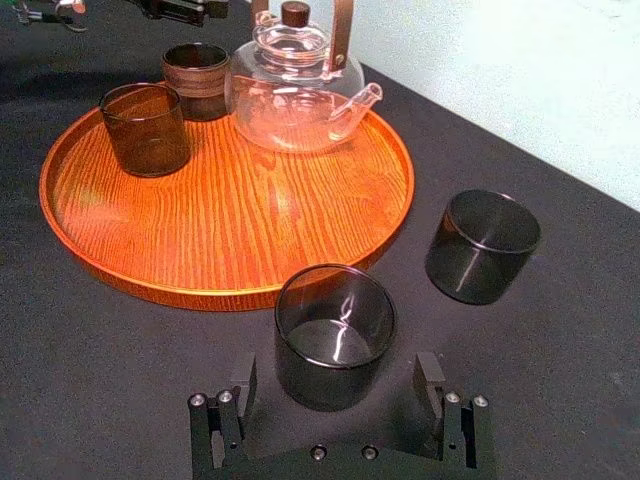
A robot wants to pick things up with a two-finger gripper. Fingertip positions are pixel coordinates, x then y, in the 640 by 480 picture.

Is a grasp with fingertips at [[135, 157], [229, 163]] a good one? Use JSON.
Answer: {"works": false, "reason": "finger_hits_object"}

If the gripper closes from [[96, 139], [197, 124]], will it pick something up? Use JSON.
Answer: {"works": true}

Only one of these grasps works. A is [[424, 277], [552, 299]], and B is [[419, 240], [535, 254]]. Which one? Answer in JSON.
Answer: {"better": "B", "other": "slips"}

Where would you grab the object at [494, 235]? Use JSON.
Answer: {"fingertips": [[425, 223], [537, 275]]}

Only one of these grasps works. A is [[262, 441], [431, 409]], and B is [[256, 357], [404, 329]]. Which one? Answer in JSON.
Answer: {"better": "B", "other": "slips"}

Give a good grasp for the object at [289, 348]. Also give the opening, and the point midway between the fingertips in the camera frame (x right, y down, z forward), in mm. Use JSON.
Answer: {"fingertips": [[258, 324], [406, 353]], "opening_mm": 87, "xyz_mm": [5, 54, 227]}

